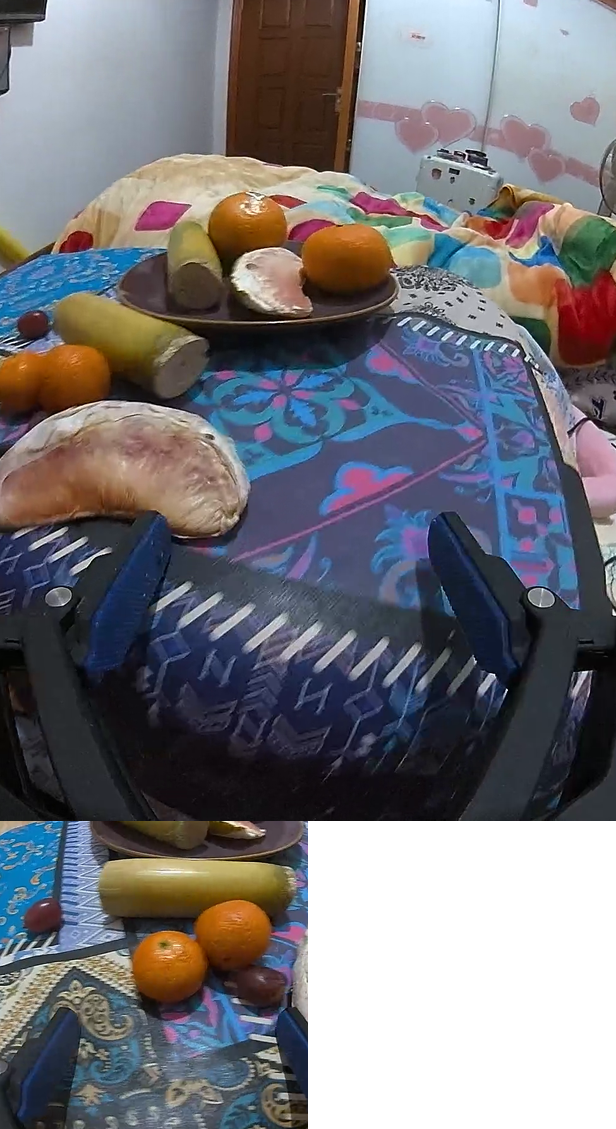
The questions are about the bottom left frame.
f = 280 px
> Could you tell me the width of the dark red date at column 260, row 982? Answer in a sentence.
From the image, the width of the dark red date at column 260, row 982 is estimated at 0.019 meters.
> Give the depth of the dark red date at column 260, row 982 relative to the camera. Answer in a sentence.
The z-distance from the camera to the dark red date at column 260, row 982 is 0.120 meters.
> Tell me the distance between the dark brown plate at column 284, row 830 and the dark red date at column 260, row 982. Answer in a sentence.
The distance from the dark brown plate at column 284, row 830 to the dark red date at column 260, row 982 is 0.168 meters.
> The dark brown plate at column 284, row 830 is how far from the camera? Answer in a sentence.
From the lens, the dark brown plate at column 284, row 830 is about 0.224 meters away.
